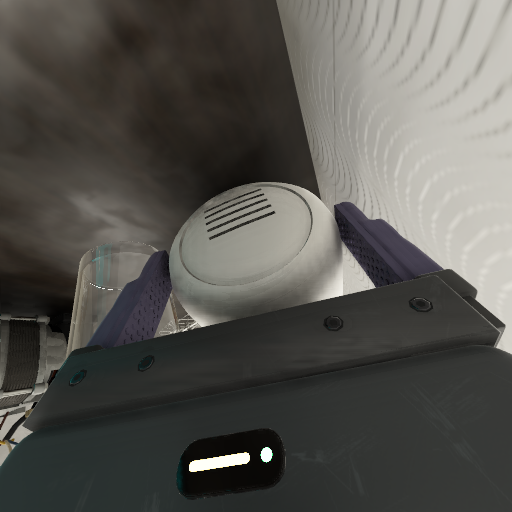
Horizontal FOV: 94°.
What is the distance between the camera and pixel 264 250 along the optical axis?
116mm

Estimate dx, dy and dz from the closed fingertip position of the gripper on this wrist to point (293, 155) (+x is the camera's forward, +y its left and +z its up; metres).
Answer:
(0.035, -0.033, 0.070)

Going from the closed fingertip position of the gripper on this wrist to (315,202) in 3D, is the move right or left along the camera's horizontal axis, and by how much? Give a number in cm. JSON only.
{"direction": "right", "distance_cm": 3.7}

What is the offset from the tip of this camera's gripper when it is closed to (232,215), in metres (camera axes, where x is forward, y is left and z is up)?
(-0.014, 0.010, 0.014)

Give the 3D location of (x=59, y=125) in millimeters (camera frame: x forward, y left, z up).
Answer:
(122, 102, 68)

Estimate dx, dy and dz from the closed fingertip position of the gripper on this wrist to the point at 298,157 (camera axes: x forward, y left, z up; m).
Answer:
(0.038, -0.038, 0.070)

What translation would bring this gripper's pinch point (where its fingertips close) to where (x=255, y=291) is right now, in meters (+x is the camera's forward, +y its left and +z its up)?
(-0.046, -0.003, -0.026)

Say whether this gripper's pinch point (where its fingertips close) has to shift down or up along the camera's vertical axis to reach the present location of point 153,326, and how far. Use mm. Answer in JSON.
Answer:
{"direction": "down", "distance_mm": 45}

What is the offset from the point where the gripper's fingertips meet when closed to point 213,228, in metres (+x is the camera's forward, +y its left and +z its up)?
(-0.015, 0.021, 0.006)

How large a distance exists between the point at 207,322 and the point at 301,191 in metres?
0.09

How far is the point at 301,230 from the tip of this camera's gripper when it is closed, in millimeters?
42

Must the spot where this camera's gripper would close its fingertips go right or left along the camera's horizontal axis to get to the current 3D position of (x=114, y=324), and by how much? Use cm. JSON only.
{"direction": "left", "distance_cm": 5.7}

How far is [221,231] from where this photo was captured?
13.2 centimetres

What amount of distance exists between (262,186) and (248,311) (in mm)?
86

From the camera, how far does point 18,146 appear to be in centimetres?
12.4

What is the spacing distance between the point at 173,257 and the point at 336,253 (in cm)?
9.0

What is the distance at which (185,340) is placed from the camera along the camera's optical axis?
6.6 centimetres

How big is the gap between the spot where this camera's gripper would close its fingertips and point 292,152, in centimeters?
8.4

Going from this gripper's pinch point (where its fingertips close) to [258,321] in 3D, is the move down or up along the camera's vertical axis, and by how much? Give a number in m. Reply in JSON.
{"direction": "down", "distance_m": 0.028}

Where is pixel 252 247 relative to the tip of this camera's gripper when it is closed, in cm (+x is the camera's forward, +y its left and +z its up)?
(-3.4, -0.2, -0.5)
